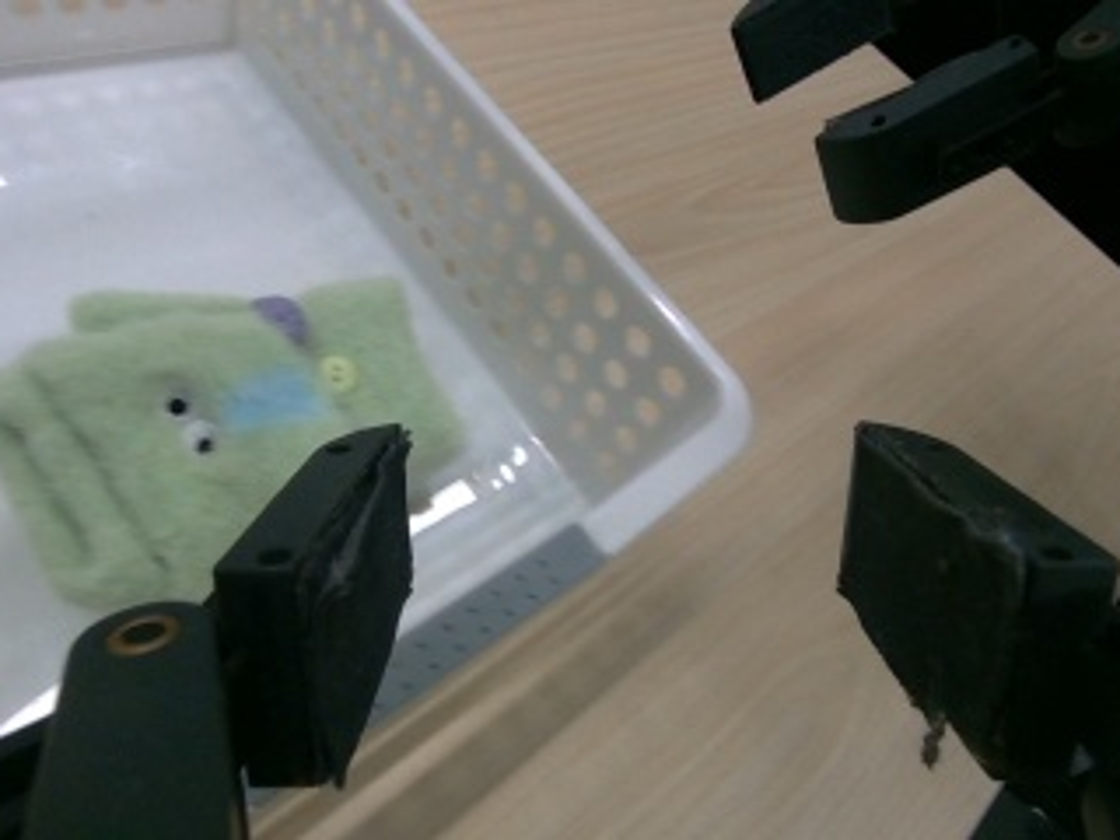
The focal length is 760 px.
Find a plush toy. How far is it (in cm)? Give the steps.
Location: (155, 418)
Endpoints: (10, 504), (411, 329)
Size in pixels = √((411 - 10)² + (504 - 329)²) = 438 px
Actual size ≈ 11.0 cm
Depth = focal length × actual size / size in pixels = 760 × 11.0 / 438 = 19.1 cm
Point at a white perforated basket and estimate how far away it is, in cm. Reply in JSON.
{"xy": [246, 148], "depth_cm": 30.1}
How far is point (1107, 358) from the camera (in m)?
0.427
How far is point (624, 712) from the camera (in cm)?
23.1
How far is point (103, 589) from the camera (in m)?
0.164
